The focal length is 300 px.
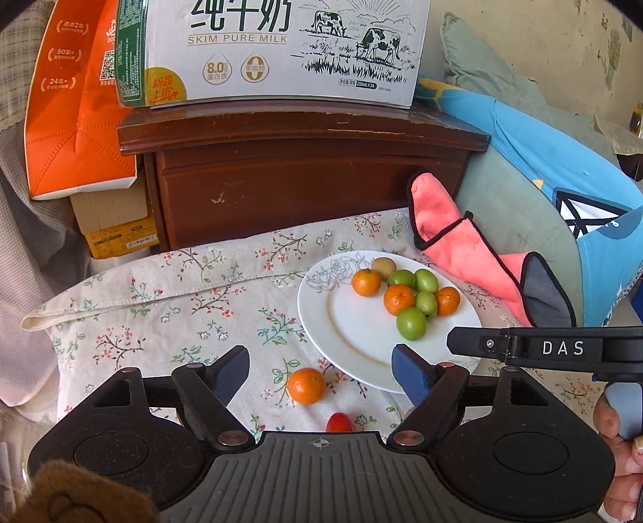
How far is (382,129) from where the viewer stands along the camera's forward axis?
0.304 metres

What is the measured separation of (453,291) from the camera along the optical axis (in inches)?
12.12

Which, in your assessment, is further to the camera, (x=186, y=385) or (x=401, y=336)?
(x=401, y=336)

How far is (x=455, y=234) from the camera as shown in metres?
0.395

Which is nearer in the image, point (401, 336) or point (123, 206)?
point (401, 336)

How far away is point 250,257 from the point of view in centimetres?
31.8

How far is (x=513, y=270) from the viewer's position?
0.367 m

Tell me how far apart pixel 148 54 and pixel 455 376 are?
35.4 centimetres

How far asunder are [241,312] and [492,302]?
0.322 metres

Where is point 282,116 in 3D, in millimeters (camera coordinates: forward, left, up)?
(253, 37, 154)

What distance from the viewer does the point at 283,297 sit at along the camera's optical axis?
1.033 ft

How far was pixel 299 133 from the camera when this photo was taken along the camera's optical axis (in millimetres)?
273

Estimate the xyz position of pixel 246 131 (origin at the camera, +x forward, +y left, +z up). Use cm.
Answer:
(25.0, 7.1, 13.7)

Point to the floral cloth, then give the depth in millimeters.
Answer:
(160, 314), 272 millimeters

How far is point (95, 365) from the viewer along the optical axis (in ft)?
0.694

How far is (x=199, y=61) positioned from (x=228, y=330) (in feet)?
0.906

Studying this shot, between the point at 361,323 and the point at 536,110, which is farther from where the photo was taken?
the point at 536,110

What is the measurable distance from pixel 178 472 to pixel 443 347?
0.927ft
